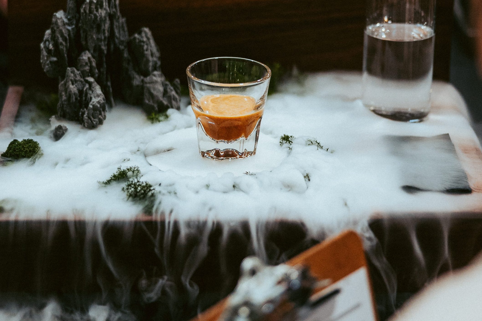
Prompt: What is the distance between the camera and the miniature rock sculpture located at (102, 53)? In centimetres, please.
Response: ~88.2 cm

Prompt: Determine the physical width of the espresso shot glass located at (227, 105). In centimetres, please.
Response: ~6.1 cm

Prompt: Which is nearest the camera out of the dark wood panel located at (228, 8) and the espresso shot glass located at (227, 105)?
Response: the espresso shot glass

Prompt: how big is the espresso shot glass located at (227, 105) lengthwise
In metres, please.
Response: ~0.087 m

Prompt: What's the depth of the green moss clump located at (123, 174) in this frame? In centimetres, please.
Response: ~78.6 cm

